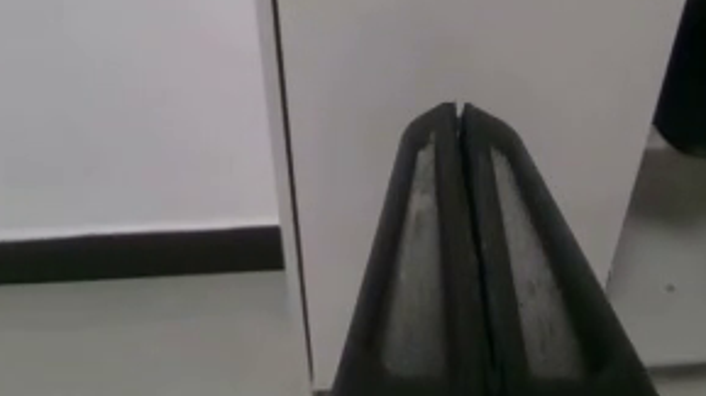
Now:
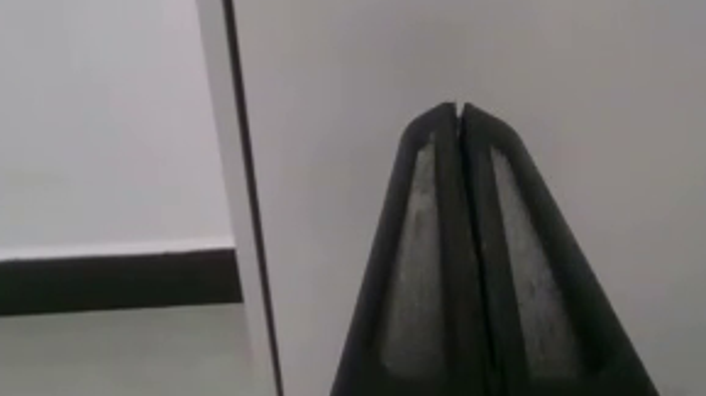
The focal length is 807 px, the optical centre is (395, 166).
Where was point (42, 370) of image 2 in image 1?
[115, 321]
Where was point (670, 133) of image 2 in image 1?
[564, 139]
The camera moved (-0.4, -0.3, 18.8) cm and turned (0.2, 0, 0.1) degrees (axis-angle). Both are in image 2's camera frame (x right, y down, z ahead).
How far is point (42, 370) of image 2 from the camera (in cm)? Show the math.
In image 1: (115, 321)
Lens distortion: small
Corrected for the turn = (115, 321) rotated by (-0.2, 0, -0.1) degrees = (115, 324)
Parallax in x = 115 - 42 = 73 px
Pixels from centre = 115 - 395 = -280 px
Depth = (focal length × move right - pixels from centre × move ahead) / parallax = (807 × (-0.4) - (-280) × 18.8) / 73 = (-322.8 - (-5264)) / 73 = 4941.2 / 73 = 67.7 cm
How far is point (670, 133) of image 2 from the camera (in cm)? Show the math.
In image 1: (564, 139)
Lens distortion: small
Corrected for the turn = (564, 139) rotated by (-0.2, 0, -0.1) degrees = (564, 142)
Parallax in x = 564 - 670 = -106 px
Pixels from centre = 564 - 395 = 169 px
Depth = (focal length × move right - pixels from centre × move ahead) / parallax = (807 × (-0.4) - 169 × 18.8) / (-106) = (-322.8 - 3177.2) / (-106) = -3500 / (-106) = 33.0 cm
